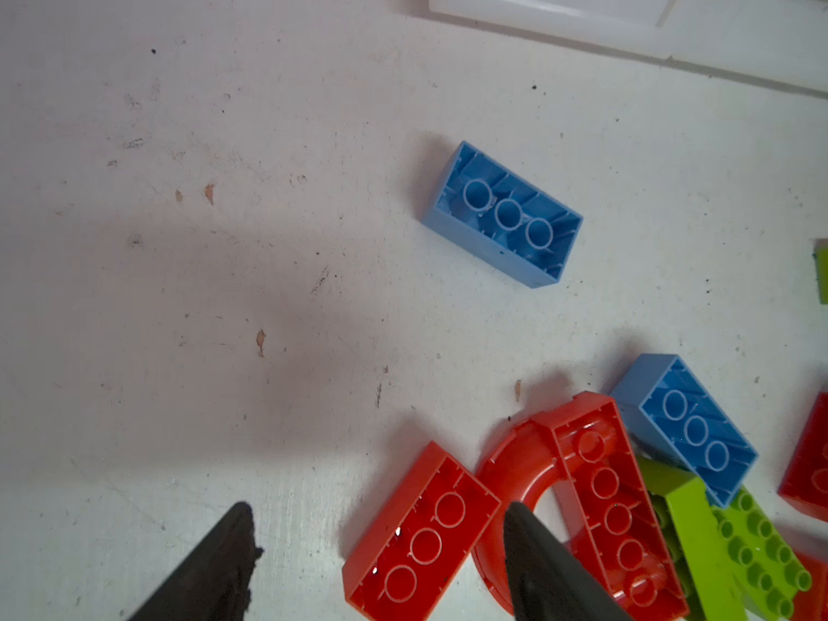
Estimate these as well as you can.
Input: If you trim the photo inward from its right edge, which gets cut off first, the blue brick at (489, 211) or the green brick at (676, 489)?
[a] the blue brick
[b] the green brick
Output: b
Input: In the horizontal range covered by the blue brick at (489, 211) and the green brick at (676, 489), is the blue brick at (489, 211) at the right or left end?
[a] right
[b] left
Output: b
